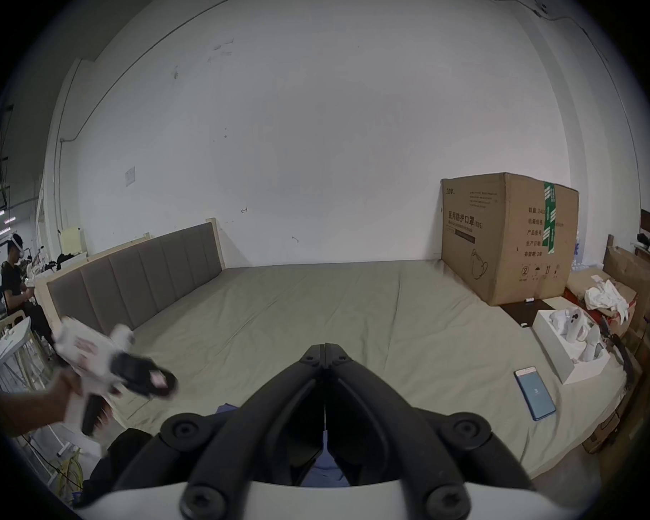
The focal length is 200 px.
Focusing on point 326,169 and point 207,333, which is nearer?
point 207,333

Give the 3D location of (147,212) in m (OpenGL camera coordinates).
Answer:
(-1.646, 0.452, -1.376)

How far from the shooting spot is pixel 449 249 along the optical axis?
1026 mm

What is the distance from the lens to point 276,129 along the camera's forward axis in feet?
3.494

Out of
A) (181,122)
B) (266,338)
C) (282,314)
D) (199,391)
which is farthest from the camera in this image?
(181,122)

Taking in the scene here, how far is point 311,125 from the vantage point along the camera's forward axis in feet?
3.390

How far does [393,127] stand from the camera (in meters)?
0.967

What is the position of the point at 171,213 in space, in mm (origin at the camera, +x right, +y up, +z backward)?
(-1267, 387, -1344)

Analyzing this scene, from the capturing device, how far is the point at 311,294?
86.6 cm

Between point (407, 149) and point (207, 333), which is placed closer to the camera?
point (207, 333)

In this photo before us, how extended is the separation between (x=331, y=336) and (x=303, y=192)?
2.883ft

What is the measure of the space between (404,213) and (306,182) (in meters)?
0.609

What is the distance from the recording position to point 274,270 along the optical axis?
1.218 m

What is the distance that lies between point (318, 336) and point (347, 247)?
0.732 metres

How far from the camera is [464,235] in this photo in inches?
32.54

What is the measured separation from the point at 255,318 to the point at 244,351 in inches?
7.33

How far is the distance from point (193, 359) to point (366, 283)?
2.504 feet

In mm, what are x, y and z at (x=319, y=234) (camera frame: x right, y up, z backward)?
(-32, 156, -1236)

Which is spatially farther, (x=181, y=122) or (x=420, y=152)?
(x=181, y=122)

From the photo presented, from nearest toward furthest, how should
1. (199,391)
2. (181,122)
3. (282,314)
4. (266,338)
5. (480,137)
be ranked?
(199,391) → (266,338) → (282,314) → (480,137) → (181,122)

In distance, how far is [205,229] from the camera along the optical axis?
3.904 feet

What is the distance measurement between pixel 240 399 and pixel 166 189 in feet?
5.615

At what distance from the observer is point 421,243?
1.155 m
